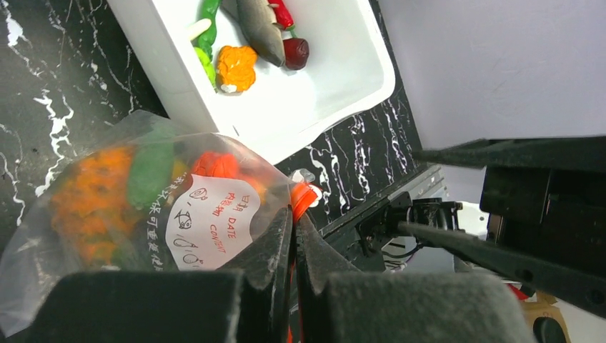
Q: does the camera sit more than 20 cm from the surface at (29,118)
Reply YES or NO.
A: YES
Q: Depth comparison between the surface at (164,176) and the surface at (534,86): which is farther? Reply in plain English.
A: The surface at (534,86) is further away.
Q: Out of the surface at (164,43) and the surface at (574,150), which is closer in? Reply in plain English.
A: Looks like the surface at (574,150).
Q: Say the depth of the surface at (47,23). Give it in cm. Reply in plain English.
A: About 31.4 cm from the camera.
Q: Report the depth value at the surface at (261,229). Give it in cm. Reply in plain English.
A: Around 14.8 cm.
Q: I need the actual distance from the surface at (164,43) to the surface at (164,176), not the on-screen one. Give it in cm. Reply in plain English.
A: About 14.0 cm.
